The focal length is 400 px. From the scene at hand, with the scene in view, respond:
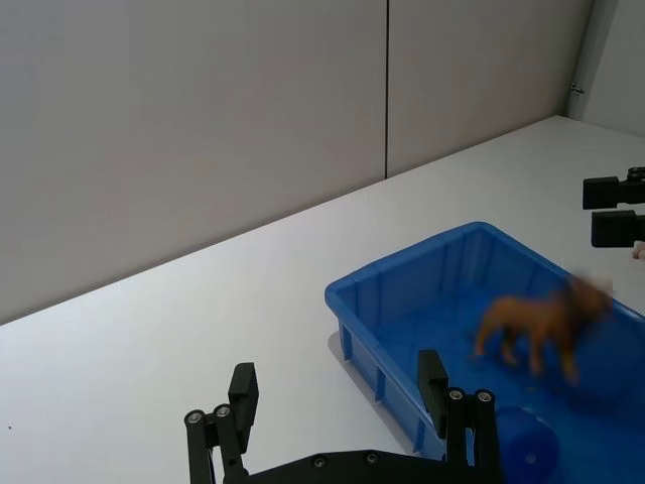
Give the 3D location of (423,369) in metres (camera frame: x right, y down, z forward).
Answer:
(0.043, 0.057, 0.172)

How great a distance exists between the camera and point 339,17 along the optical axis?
1.502 ft

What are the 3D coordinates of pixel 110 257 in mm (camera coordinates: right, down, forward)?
(-241, 23, 446)

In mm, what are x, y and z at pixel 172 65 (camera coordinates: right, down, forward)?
(-149, -169, 390)

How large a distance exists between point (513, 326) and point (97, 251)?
0.422 metres

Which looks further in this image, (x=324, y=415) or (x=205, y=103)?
(x=205, y=103)

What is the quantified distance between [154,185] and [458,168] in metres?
0.442

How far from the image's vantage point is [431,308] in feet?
1.268

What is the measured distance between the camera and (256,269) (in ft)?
1.496

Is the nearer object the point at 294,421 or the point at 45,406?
the point at 294,421

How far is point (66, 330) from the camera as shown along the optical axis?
395mm

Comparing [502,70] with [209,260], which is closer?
[209,260]

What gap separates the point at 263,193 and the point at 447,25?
1.127ft

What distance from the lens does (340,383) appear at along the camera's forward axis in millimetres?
333

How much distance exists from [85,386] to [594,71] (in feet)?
2.860

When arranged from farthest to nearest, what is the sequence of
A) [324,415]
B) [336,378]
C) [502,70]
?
[502,70]
[336,378]
[324,415]

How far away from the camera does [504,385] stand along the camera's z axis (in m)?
0.315

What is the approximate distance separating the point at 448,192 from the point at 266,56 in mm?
308

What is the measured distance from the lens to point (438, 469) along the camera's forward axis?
0.130 m

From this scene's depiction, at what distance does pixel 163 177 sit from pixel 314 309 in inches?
8.66

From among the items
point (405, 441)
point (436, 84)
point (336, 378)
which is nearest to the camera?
point (405, 441)

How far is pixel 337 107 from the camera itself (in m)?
0.515

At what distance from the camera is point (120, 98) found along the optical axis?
37.9cm
